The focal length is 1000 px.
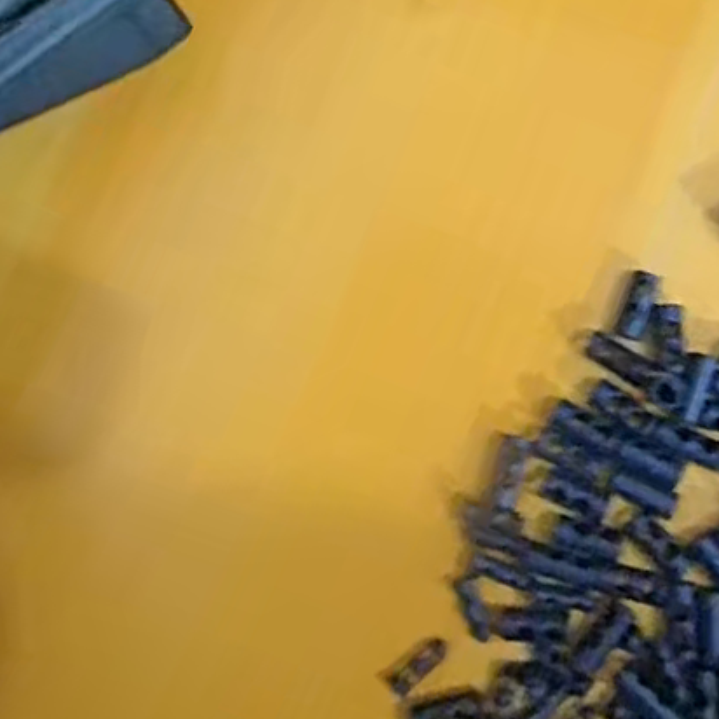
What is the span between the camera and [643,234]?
26.1cm

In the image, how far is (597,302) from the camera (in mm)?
266

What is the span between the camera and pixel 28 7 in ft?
0.843

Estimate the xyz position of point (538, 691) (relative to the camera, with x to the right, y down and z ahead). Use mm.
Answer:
(47, 83, 263)

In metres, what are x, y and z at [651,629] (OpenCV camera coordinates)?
(0.074, 0.068, 0.255)

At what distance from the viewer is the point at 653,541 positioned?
0.255 metres

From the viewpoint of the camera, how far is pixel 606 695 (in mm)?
261

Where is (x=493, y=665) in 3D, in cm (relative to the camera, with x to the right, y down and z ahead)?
(3.6, 7.8, 26.9)

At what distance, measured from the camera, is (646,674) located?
0.837 ft

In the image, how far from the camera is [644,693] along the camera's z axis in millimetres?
254

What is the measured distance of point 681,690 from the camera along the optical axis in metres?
0.253

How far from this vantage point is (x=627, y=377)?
0.258 meters
